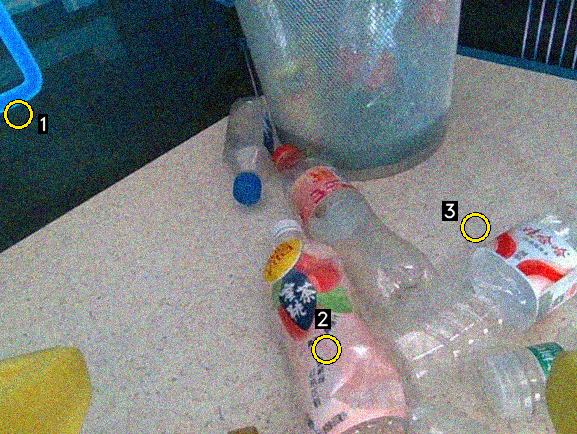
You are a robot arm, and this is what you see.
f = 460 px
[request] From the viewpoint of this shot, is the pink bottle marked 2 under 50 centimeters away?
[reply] Yes.
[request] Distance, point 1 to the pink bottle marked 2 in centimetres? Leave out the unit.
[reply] 42.5
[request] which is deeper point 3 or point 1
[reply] point 1
